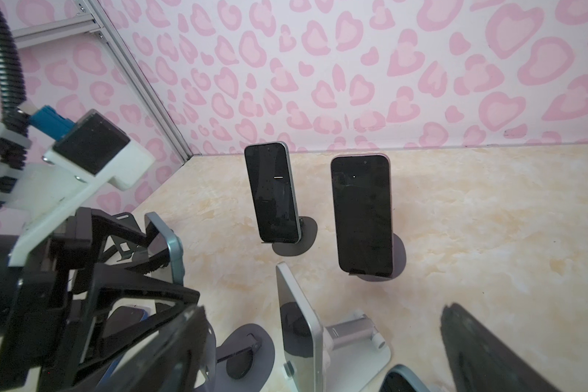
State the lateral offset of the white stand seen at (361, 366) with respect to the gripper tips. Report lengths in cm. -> right by 4.6
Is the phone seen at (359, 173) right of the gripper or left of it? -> right
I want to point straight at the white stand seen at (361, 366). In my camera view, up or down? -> down
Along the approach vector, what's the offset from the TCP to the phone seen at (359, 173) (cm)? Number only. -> 19.8
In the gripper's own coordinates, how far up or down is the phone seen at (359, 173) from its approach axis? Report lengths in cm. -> down by 3.8
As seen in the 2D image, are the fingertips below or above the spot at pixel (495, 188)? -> below
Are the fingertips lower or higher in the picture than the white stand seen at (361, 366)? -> higher
